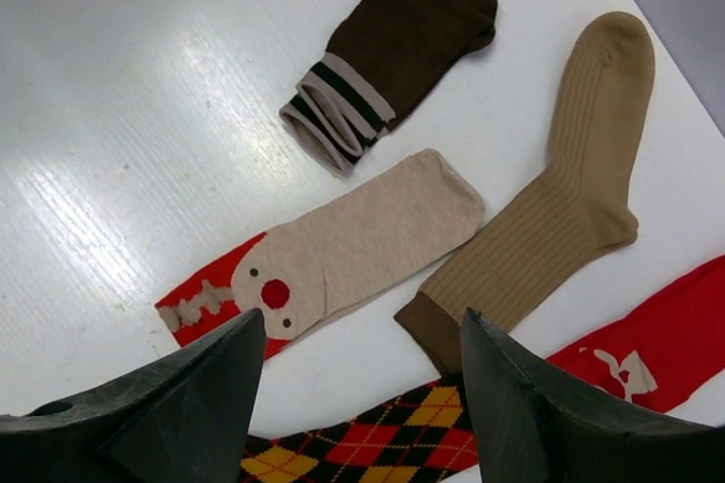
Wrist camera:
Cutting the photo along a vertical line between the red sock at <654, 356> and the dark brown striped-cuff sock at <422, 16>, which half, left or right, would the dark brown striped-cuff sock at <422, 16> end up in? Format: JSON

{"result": "left"}

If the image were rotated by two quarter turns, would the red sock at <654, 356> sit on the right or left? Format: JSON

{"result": "left"}

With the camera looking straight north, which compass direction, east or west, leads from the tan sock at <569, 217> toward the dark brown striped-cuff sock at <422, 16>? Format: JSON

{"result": "west"}

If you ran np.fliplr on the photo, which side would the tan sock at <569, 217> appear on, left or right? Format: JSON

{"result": "left"}

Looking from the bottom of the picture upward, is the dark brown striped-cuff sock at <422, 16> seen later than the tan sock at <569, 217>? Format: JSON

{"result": "yes"}

